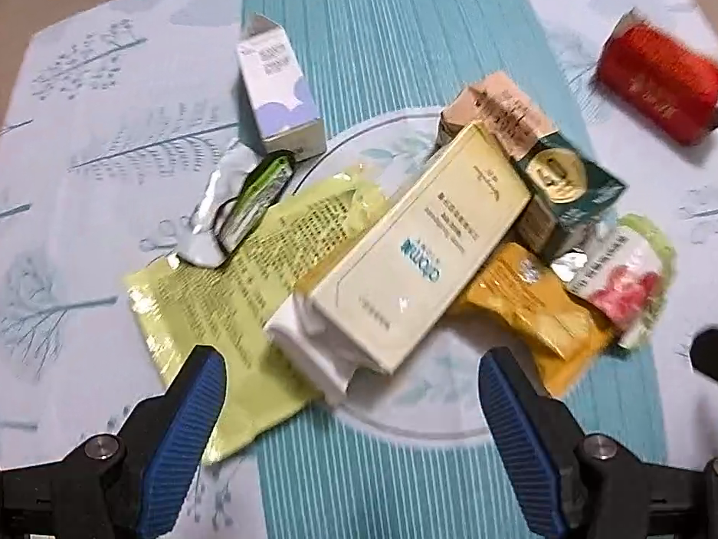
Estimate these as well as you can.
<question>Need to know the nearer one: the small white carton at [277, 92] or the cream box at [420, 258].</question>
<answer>the cream box</answer>
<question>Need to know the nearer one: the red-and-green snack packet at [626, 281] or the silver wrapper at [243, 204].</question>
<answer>the red-and-green snack packet</answer>
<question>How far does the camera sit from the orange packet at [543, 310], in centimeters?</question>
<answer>approx. 23.1 cm</answer>
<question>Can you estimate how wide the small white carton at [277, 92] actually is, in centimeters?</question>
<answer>approx. 3.7 cm</answer>
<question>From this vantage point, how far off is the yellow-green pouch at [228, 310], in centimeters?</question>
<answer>approx. 25.7 cm</answer>
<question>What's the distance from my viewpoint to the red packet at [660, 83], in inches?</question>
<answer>approx. 10.1 in</answer>
